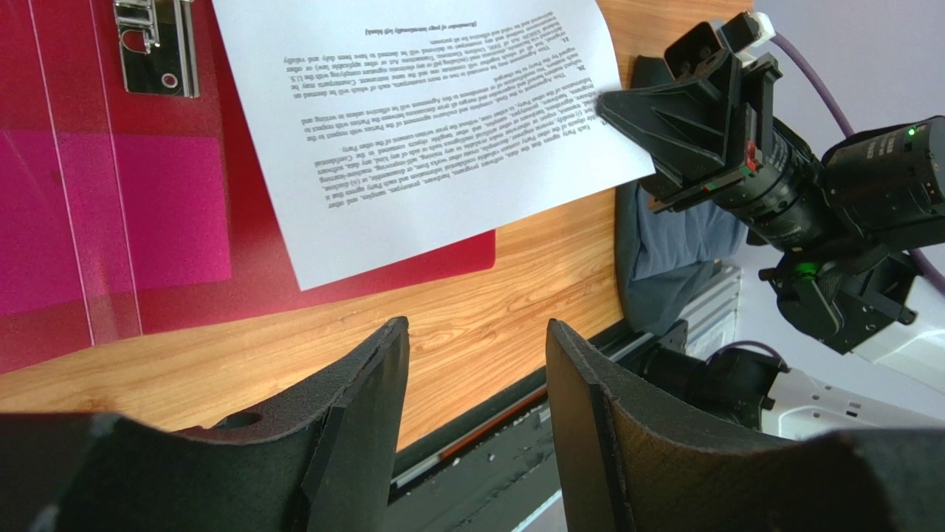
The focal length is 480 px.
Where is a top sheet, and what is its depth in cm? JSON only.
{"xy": [428, 130], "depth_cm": 26.5}
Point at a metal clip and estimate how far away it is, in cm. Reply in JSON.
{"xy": [156, 24], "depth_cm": 20.7}
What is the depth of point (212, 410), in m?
0.258
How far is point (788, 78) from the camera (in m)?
0.659
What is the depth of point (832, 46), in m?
0.617
